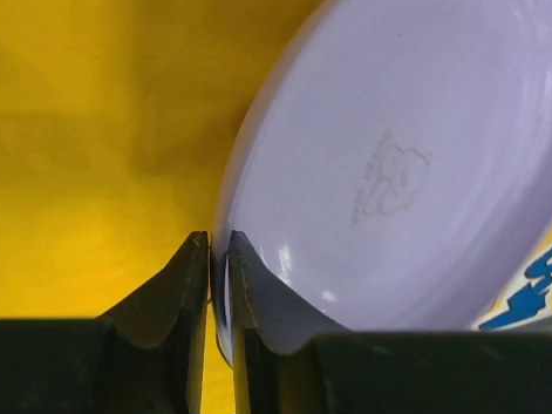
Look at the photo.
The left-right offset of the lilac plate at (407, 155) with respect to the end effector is 8.2 cm right.
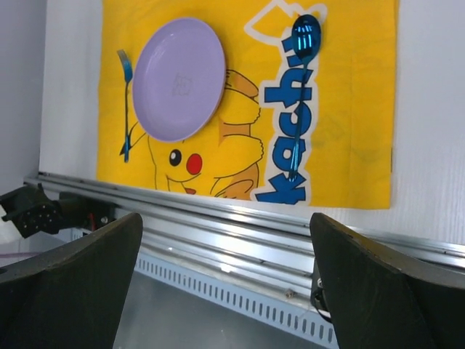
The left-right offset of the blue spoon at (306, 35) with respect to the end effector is 9.5 cm right.
